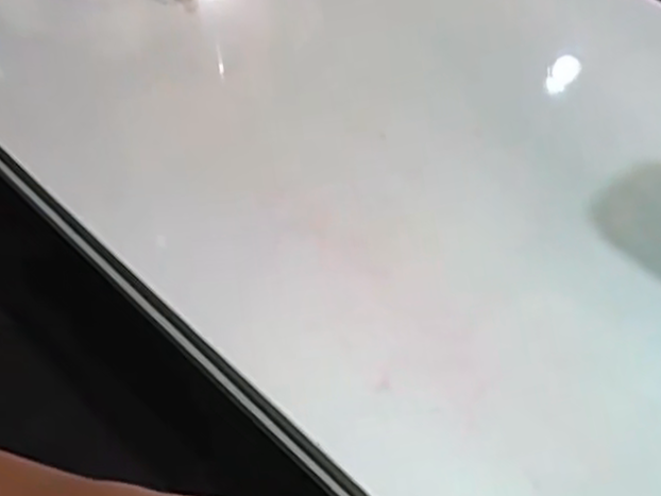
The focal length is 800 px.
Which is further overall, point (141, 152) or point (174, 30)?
point (141, 152)

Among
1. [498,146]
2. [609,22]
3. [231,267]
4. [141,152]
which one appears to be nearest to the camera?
[609,22]

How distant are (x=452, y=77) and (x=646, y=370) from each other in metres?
0.411

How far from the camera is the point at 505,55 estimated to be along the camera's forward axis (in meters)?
0.879

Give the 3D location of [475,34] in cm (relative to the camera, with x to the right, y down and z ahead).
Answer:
(15.5, -22.6, 86.8)

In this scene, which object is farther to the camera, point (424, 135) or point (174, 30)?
point (424, 135)

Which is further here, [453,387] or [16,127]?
[453,387]

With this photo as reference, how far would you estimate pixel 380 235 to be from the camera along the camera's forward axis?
3.613 feet

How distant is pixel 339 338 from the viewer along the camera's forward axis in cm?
118.0

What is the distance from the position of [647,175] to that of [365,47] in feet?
1.188

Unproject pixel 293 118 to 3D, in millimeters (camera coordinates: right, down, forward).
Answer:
(-42, -150, 959)

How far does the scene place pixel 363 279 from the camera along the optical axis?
114.6 centimetres

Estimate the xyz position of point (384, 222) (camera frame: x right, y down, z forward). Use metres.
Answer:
(0.074, -0.034, 1.091)

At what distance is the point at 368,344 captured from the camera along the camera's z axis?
117.0cm

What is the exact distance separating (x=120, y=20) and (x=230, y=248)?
371 millimetres

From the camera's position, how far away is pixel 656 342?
62.7cm

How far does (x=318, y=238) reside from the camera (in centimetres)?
111.7

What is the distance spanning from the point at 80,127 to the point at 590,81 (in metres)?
0.607

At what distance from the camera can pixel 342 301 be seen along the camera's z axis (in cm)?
116.9

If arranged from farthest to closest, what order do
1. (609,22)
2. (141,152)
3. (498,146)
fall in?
(141,152) → (498,146) → (609,22)

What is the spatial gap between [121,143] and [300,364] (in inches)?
16.33

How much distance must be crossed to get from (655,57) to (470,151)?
0.228 meters

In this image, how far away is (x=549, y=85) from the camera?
34.84 inches
